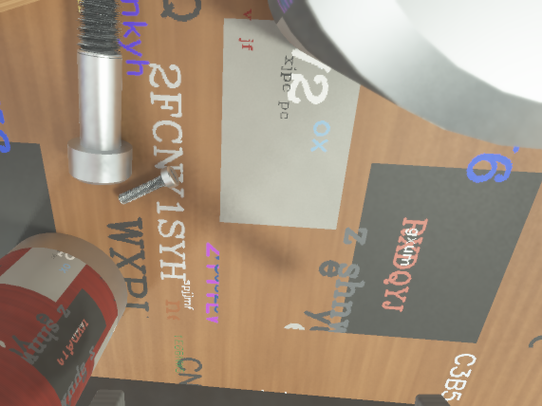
Expressed in the hand's own frame, the displacement to the bottle is 8.4 cm left, 2.0 cm up and 0.3 cm forward.
Depth-wise, along the approach, the bolt at pixel (100,100) lies in front of the fingers by 3.1 cm.
The side of the gripper that the bolt at pixel (100,100) is on is the left.
Measured against the claw, the bolt at pixel (152,185) lies left.
The gripper is lined up with the spot at (113,19) once it moves 5.5 cm left and 13.0 cm up.
